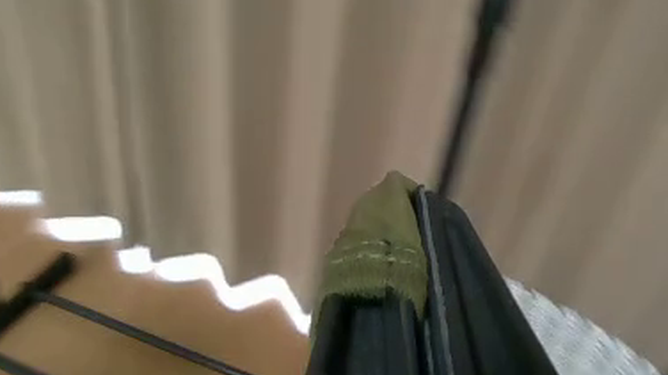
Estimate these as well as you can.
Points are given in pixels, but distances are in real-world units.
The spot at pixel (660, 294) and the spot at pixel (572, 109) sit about 372 mm from each other.
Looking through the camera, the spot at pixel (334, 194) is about 1005 mm away.
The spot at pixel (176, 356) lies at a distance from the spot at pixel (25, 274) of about 352 mm.
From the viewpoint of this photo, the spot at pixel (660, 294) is 921 mm away.
